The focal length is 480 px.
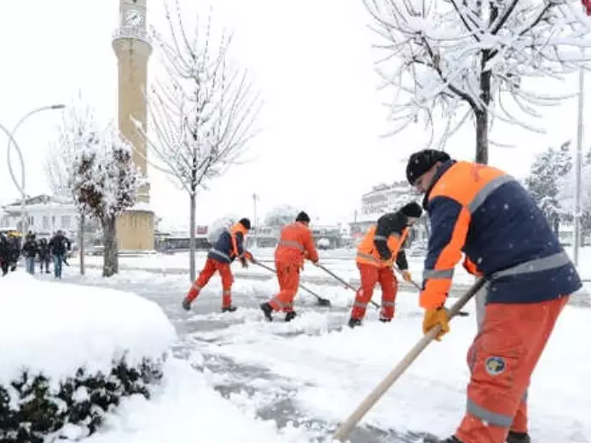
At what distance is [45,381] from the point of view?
7.24ft

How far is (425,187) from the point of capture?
3.16 m

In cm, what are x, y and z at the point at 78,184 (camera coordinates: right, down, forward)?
(-708, -121, 1512)

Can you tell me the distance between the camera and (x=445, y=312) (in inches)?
116

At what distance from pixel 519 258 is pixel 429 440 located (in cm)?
121

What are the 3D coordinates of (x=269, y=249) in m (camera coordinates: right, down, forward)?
(-2.41, 2.54, 42.85)

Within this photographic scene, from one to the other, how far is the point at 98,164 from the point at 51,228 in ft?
138

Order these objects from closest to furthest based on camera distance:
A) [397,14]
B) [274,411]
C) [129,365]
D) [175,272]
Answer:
[129,365]
[274,411]
[397,14]
[175,272]

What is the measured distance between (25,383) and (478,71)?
663cm

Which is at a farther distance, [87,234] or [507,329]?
[87,234]

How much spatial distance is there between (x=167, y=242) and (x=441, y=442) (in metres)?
43.7

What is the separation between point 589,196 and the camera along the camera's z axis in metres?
45.1

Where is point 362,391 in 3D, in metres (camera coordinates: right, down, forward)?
(0.52, 1.34, 3.77)

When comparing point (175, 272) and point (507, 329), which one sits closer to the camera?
point (507, 329)

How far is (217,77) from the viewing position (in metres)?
11.2

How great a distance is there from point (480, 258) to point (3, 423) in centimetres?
263

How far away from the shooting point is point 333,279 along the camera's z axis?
16055 mm

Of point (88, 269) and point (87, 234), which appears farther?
point (87, 234)

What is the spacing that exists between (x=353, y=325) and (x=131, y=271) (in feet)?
48.6

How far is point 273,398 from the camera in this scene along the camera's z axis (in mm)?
3542

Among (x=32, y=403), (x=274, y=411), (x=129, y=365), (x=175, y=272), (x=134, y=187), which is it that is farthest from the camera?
(x=175, y=272)

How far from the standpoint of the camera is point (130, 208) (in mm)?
16415

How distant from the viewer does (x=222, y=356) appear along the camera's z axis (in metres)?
4.84
